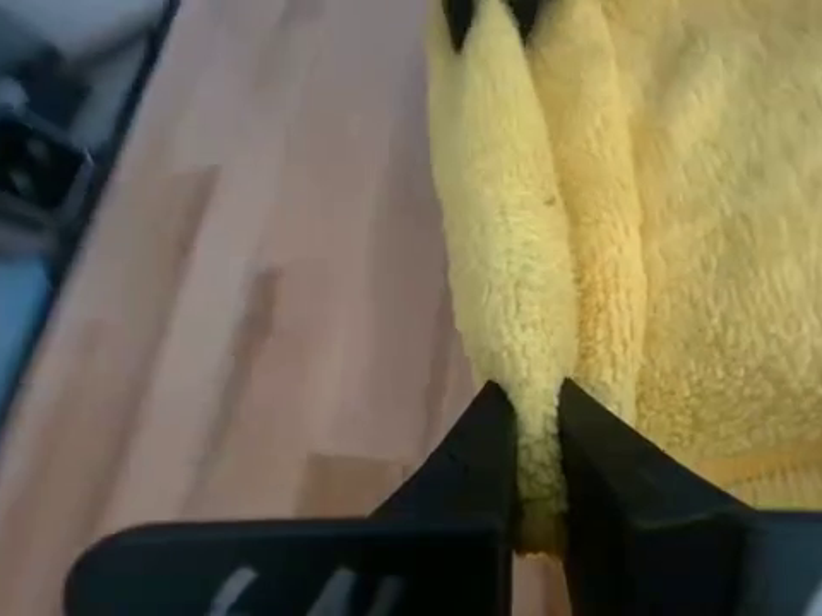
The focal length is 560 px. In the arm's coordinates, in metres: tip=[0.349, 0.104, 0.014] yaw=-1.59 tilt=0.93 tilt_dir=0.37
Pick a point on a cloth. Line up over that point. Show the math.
Cloth: at (533, 343)
Where the gripper would land: (570, 431)
Offset right in the picture ≈ 0.004 m
Offset up in the picture ≈ 0.009 m
Picture right, in the arm's axes = (cos(yaw), sin(yaw)) = (cos(-1.59), sin(-1.59)) = (-0.019, -1.000)
Picture up, in the arm's axes = (-sin(yaw), cos(yaw)) = (1.000, -0.019)
Move = offset right × picture right + offset up × picture up = 0.004 × (-0.019, -1.000) + 0.009 × (1.000, -0.019) = (0.009, -0.004) m
New position = tip + move = (0.349, 0.104) + (0.009, -0.004) = (0.358, 0.100) m
Distance to move = √(0.009² + (-0.004)²) = 0.010 m
Lined up before the move (within 0.02 m)? 0.010 < 0.02, so yes
